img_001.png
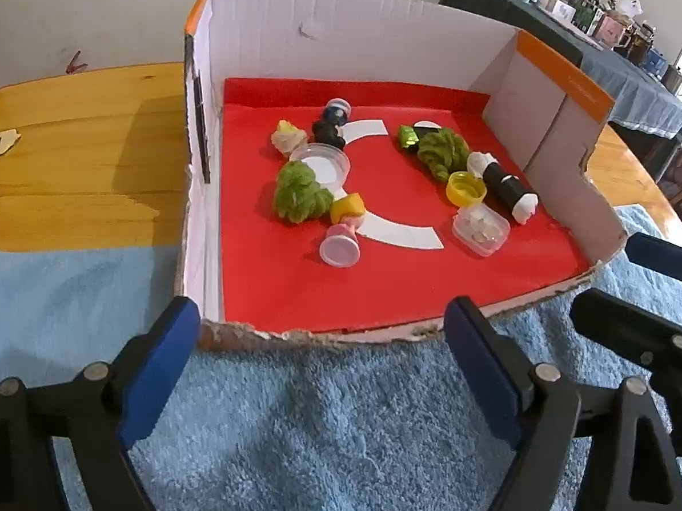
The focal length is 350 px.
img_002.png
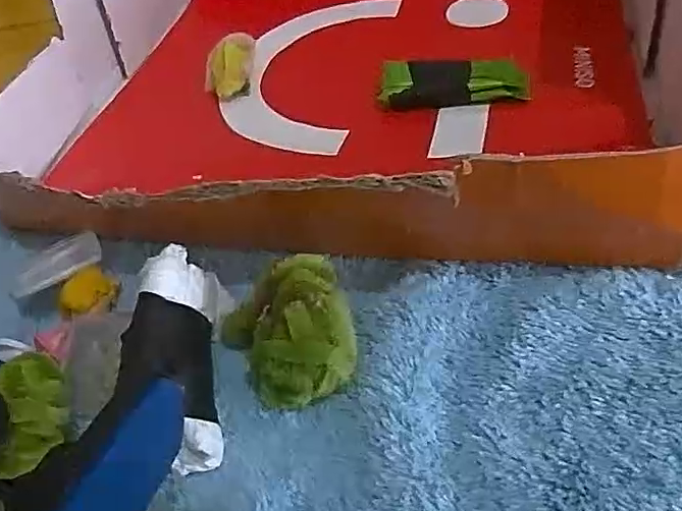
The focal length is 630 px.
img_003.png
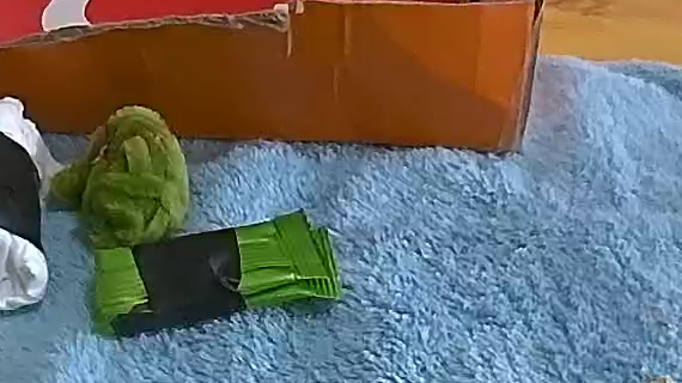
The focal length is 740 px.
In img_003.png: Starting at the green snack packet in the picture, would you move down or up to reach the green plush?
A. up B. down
A. up
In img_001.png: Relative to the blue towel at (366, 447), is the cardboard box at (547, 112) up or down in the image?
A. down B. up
B. up
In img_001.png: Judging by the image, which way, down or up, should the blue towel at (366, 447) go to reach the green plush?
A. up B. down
A. up
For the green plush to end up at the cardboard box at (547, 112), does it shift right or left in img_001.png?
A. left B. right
B. right
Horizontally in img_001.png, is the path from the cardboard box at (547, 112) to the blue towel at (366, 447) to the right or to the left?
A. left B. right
A. left
